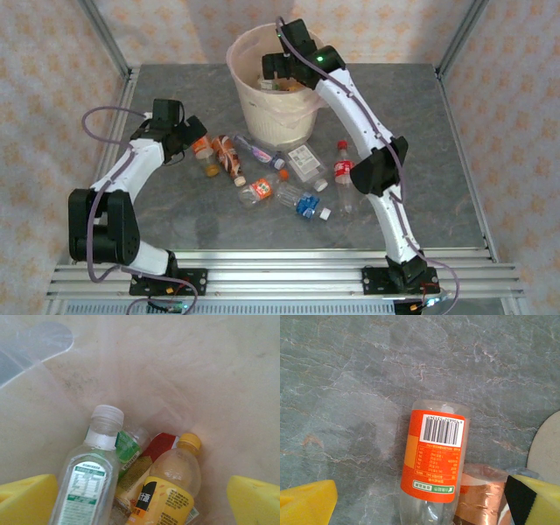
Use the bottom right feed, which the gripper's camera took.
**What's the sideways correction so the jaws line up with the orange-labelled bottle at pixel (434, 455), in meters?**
right by 0.012

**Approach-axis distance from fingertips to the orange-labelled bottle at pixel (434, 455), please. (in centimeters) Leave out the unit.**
4.9

